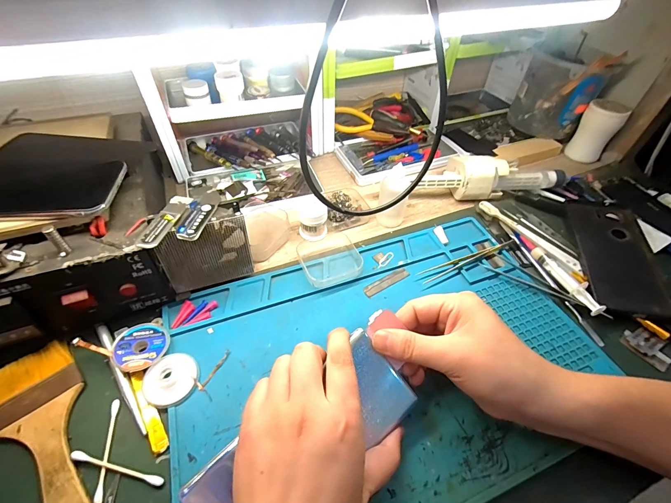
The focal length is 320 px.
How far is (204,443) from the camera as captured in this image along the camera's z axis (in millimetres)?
245

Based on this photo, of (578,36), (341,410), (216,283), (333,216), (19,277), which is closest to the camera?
(341,410)

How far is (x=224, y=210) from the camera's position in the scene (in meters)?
0.30

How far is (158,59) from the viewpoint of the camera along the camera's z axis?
1.238ft

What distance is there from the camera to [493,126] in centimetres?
58.6

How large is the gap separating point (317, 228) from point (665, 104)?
49.6 centimetres

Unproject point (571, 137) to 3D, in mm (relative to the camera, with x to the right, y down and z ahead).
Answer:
(390, -188, 535)

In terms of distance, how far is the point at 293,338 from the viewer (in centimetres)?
30.5

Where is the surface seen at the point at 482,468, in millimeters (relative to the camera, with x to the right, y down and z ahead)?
(109, 160, 240)

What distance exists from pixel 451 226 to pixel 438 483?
0.900ft

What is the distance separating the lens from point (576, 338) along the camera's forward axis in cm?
31.2

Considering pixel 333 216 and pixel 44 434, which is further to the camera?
pixel 333 216

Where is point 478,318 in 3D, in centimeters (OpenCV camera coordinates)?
(10.4, 4.9, 23.6)

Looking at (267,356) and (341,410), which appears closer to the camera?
(341,410)

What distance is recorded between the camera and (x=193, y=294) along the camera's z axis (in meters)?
0.33

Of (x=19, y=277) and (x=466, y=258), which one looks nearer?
(x=19, y=277)

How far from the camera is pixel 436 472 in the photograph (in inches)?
9.35

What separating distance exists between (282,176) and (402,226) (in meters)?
0.19

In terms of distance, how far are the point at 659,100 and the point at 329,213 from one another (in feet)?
1.60

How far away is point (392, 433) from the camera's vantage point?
0.24 m

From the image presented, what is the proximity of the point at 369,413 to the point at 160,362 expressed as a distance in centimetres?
17.9

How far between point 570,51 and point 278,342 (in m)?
0.63

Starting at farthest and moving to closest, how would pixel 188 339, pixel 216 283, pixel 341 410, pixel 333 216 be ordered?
pixel 333 216 → pixel 216 283 → pixel 188 339 → pixel 341 410
